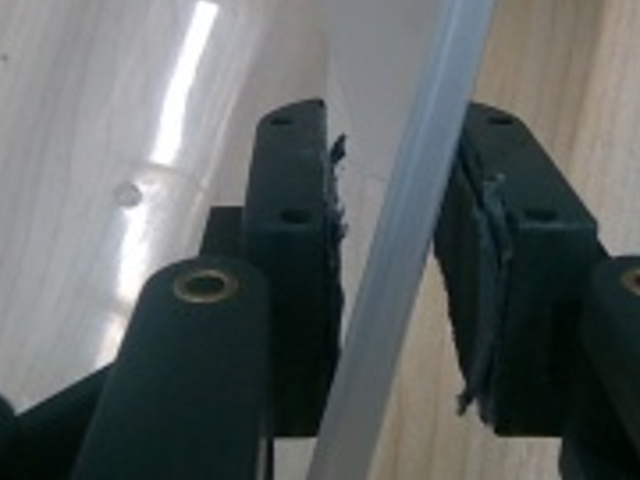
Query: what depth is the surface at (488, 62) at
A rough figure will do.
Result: ~18 centimetres
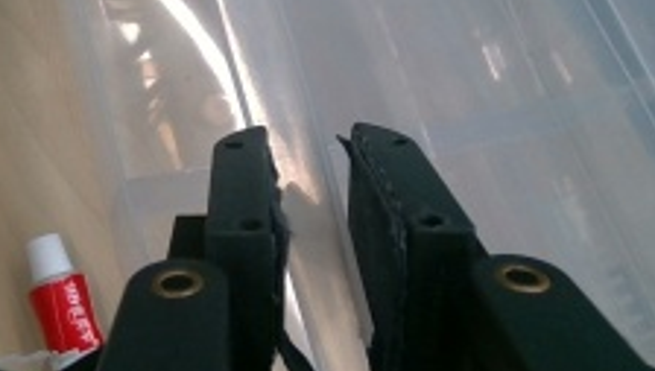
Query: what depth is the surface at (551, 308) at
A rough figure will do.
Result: ~7 centimetres
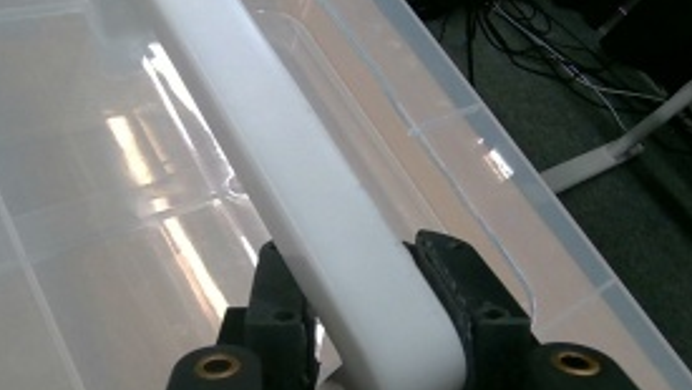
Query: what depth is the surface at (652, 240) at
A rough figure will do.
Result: ~153 centimetres
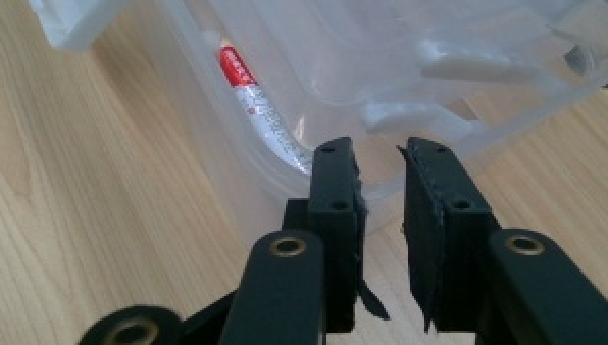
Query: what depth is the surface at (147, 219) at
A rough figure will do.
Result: ~22 centimetres
